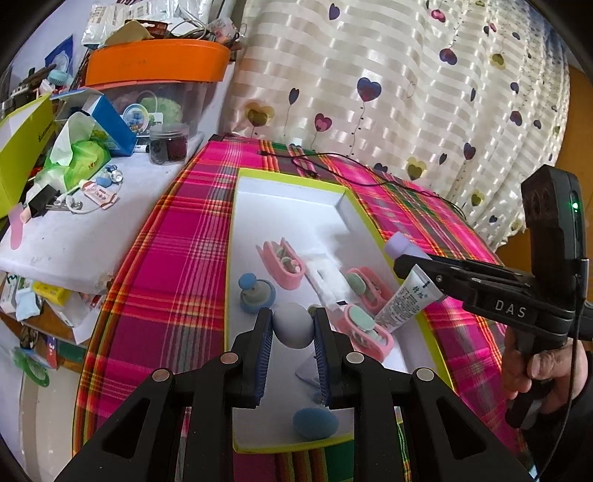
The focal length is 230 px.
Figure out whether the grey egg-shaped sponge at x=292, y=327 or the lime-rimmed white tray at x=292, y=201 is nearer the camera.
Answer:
the grey egg-shaped sponge
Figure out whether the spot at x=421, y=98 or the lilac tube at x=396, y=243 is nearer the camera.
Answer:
the lilac tube at x=396, y=243
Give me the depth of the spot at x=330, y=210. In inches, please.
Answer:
12.4 in, roughly.
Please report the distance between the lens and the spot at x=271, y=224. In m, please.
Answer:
Estimated at 0.252 m.
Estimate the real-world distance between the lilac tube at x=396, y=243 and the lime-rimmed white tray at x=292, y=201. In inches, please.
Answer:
They're about 6.5 in apart.
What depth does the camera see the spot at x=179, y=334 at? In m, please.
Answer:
Looks like 0.137 m.
